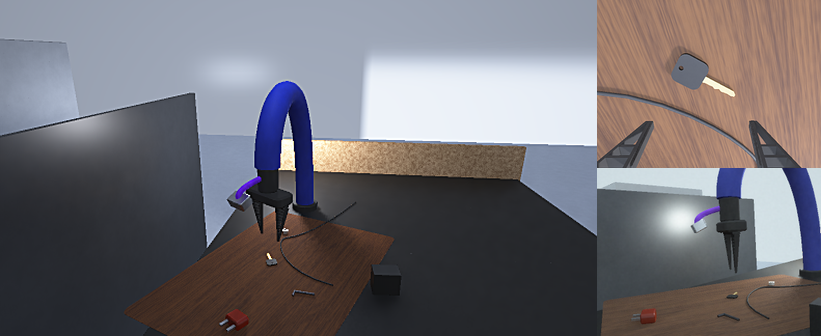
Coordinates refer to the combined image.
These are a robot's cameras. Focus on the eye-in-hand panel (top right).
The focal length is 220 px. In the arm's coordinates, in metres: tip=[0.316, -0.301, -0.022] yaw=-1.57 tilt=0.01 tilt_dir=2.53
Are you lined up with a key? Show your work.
Key: at (695, 74)
Going straight down, the gripper lands at: (706, 81)
Offset right in the picture ≈ -0.009 m
Offset up in the picture ≈ 0.007 m
Picture right, in the arm's axes = (cos(yaw), sin(yaw)) = (cos(-1.57), sin(-1.57)) = (0.001, -1.000)
Picture up, in the arm's axes = (-sin(yaw), cos(yaw)) = (1.000, 0.001)
Move = offset right · picture right + offset up · picture up = -0.009 · (0.001, -1.000) + 0.007 · (1.000, 0.001) = (0.007, 0.009) m
Goal = tip + move = (0.316, -0.301) + (0.007, 0.009) = (0.323, -0.292) m
Distance to move = √(0.007² + 0.009²) = 0.011 m
Lined up (within 0.02 m)? 0.011 < 0.02, so yes
